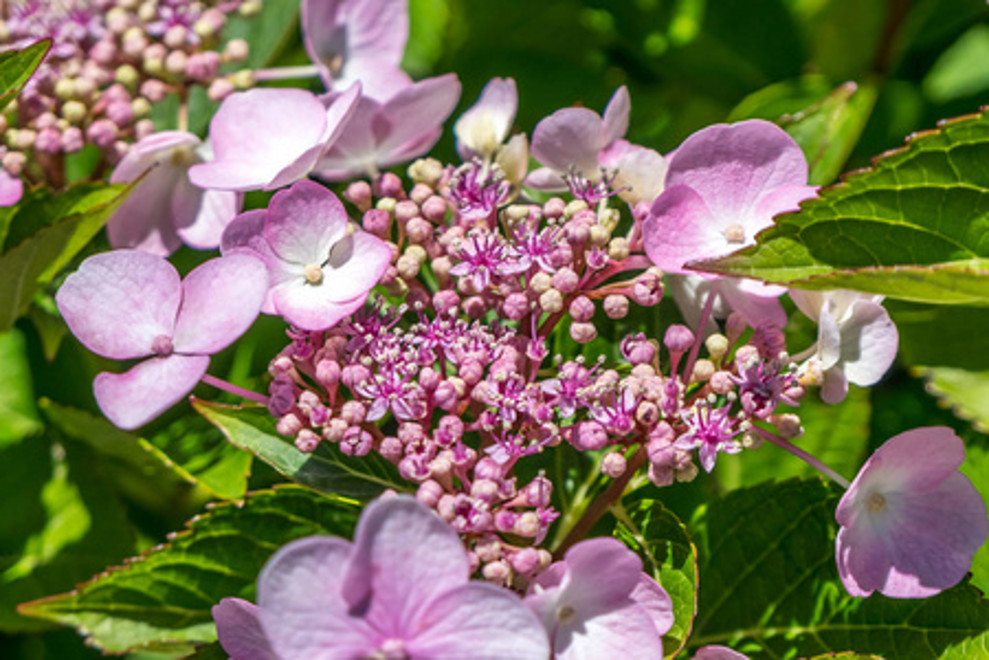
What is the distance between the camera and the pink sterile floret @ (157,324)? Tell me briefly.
Maybe 11.1 inches.

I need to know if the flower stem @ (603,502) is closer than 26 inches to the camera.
Yep.

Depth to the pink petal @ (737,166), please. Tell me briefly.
11.3 inches.

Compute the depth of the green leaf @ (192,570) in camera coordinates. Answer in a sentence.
It's about 11.5 inches away.

